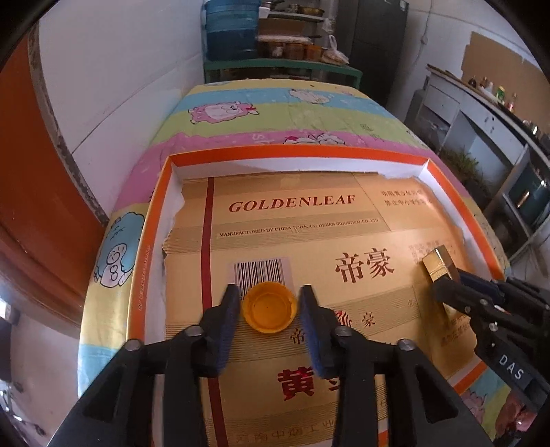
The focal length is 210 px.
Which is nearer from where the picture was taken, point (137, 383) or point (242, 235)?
point (137, 383)

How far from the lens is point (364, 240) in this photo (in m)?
0.15

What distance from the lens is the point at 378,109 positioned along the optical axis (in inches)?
15.82

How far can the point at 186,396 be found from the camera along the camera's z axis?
4.2cm

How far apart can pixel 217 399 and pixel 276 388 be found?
34 mm

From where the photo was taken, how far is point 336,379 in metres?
0.10

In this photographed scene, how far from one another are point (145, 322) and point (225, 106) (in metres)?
0.36

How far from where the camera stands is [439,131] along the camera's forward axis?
3.295 ft

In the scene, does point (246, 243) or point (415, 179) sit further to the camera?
point (415, 179)

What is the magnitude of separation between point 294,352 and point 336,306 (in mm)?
39

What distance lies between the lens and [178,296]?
11.9 cm

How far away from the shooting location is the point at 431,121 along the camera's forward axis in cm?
102.9

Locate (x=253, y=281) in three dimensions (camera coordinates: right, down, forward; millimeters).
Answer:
(-11, 28, 128)

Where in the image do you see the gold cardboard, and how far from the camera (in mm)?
(309, 220), 164 mm

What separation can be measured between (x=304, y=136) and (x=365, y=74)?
2.10 metres

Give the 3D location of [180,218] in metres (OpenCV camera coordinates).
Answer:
(-0.073, -0.013, 0.159)

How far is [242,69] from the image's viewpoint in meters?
1.34

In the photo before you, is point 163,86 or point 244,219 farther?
point 163,86
